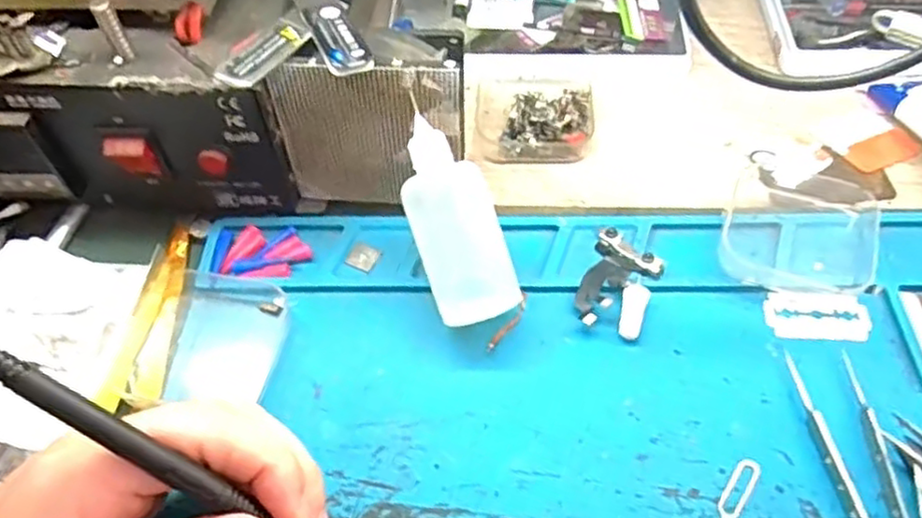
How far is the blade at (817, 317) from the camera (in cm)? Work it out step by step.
Edge pixels: (763, 315), (871, 319)
True span ~ 4.7 cm
Apparent span = sqrt((871 - 763)**2 + (319 - 315)**2) = 108 px
Focal length ~ 690 px
Distance = focal length * true span / apparent span = 690 * 4.7 / 108 = 30.0 cm
